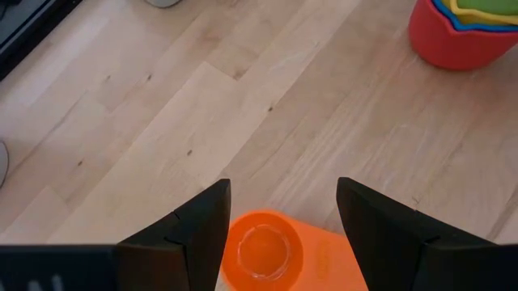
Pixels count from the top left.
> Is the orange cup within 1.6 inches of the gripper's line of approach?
no
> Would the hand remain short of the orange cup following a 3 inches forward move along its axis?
no
